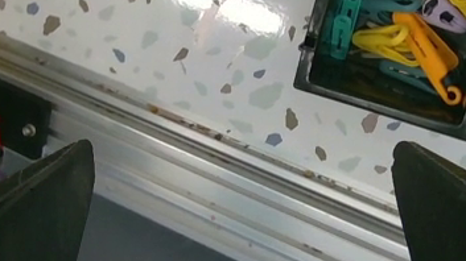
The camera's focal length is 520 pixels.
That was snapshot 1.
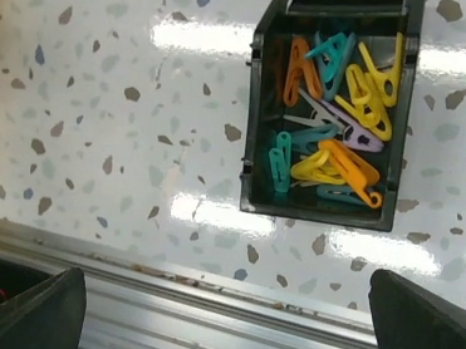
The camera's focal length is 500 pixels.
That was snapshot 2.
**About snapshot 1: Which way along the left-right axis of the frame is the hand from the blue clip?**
Left

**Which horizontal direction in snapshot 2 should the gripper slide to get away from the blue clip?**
Left

